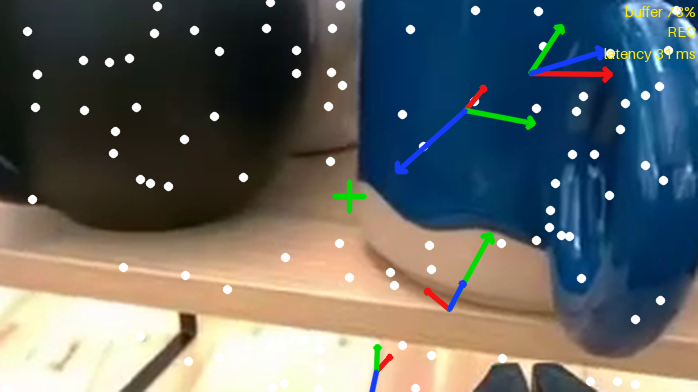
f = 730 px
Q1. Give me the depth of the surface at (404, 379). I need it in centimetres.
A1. 43.2

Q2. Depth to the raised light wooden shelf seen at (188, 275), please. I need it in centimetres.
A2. 20.9

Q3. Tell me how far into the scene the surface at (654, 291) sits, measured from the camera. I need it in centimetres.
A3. 12.5

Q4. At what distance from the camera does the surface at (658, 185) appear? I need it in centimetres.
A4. 12.0

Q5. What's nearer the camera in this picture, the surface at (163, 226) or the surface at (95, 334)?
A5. surface at (163, 226)

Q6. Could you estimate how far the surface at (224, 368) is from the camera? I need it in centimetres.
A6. 44.4

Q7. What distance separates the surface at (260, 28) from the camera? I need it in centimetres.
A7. 21.2

